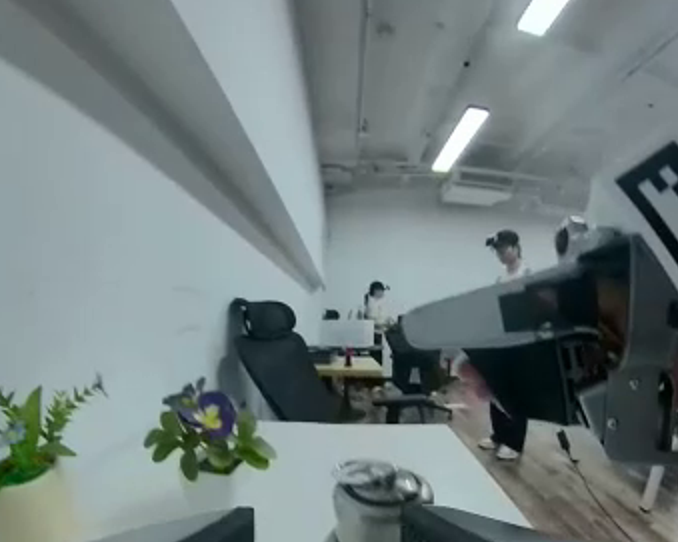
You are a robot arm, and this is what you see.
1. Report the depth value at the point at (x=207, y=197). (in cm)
about 95.4 centimeters
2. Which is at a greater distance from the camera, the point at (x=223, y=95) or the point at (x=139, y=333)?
the point at (x=223, y=95)
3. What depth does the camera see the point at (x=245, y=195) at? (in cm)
about 125.5 centimeters
